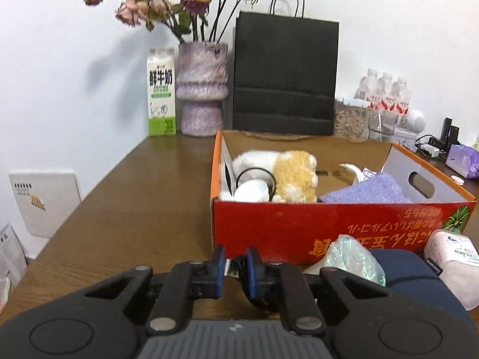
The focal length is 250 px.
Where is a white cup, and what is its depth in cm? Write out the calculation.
Location: (251, 191)
Edge pixels: (235, 191), (268, 191)
Size in pixels = 268 − 235 = 33 px
True size ≈ 4.0 cm
Depth = focal length × true size ÷ size in pixels = 250 × 4.0 ÷ 33 = 30.3 cm
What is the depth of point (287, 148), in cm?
40.7
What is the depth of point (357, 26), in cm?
57.4
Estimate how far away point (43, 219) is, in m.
0.869
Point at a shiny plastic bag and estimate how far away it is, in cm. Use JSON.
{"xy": [352, 256], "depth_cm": 15.2}
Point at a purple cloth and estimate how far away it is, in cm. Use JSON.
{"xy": [365, 193], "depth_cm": 33.1}
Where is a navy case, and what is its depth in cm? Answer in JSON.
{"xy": [405, 276], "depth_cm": 15.4}
